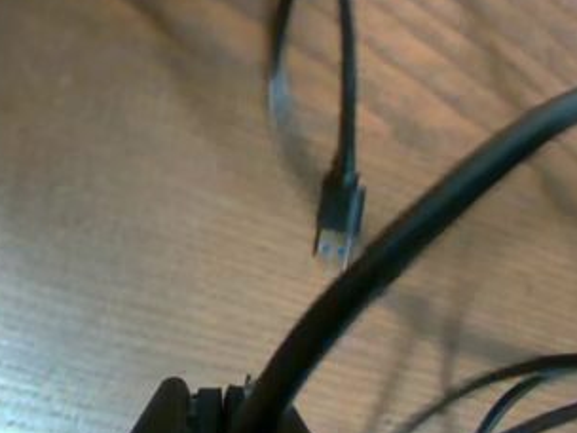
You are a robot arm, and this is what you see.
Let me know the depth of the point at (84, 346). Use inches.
7.6
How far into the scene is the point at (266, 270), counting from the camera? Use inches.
8.6
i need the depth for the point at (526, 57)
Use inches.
10.1
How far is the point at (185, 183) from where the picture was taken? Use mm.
199
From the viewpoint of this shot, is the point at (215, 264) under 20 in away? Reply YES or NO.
YES
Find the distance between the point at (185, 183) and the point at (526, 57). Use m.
0.150
